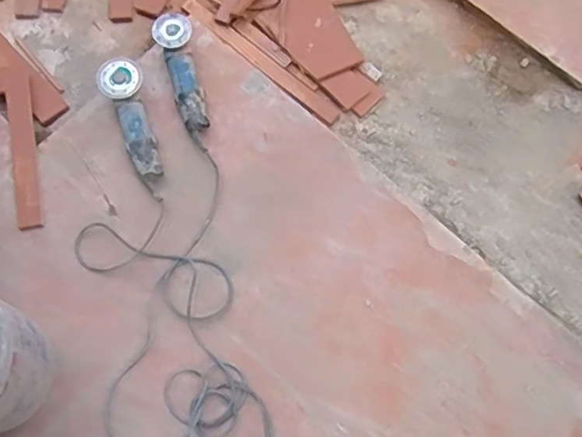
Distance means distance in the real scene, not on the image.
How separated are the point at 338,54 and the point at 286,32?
0.483 ft

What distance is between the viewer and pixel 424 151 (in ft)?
4.897

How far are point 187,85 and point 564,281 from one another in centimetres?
98.2

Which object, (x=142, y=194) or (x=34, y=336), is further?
(x=142, y=194)

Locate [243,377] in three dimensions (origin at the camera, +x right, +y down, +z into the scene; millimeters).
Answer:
(-102, 336, 1219)

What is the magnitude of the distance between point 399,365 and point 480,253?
1.137 ft

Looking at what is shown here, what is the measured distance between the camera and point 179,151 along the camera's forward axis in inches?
54.19

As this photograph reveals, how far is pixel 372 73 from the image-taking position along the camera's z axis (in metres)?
1.543

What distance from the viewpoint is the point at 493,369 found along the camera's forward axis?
1.247 m

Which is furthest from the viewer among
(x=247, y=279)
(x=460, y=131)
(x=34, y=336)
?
(x=460, y=131)

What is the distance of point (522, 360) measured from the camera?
125.8 centimetres

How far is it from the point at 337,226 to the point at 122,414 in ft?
2.031

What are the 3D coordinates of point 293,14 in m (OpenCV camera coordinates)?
(0.003, -0.526, 1.582)

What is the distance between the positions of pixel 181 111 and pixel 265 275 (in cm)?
43.6

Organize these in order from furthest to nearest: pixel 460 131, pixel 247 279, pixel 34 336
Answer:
pixel 460 131
pixel 247 279
pixel 34 336

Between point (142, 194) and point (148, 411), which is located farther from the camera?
point (142, 194)

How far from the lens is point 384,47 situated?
1.606 meters

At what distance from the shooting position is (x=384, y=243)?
1.341 metres

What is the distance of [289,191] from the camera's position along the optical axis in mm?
1360

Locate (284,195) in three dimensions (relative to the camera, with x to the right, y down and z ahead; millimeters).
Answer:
(-16, -49, 1356)

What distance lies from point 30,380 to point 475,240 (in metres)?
1.017

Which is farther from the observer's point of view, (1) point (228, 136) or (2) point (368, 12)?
(2) point (368, 12)

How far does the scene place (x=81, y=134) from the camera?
1.395 meters
